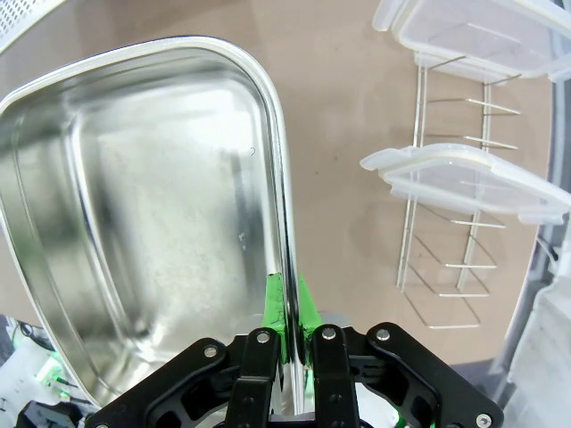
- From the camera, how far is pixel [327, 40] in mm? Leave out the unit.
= 315
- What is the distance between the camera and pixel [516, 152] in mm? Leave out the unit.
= 334
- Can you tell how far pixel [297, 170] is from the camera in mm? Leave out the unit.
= 359
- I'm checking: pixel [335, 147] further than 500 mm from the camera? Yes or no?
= No.
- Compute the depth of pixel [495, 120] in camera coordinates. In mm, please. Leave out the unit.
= 326
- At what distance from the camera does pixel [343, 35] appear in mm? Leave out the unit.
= 313
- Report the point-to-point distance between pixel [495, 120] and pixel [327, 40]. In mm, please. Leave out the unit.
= 223
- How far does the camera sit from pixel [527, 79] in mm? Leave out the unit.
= 306
